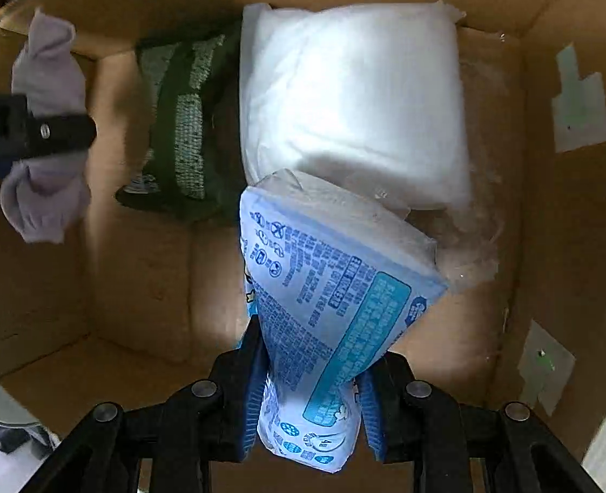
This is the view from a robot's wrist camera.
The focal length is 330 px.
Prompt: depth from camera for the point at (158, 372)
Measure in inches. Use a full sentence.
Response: The distance between the lens and the point at (158, 372) is 8.4 inches.

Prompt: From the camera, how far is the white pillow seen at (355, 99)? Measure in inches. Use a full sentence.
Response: The distance between the lens and the white pillow seen at (355, 99) is 4.9 inches.

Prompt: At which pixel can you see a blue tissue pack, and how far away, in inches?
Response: (334, 304), 3.4 inches

